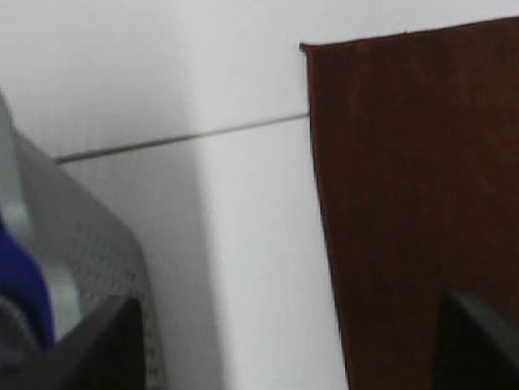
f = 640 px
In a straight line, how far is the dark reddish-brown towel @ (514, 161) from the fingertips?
31.8 cm
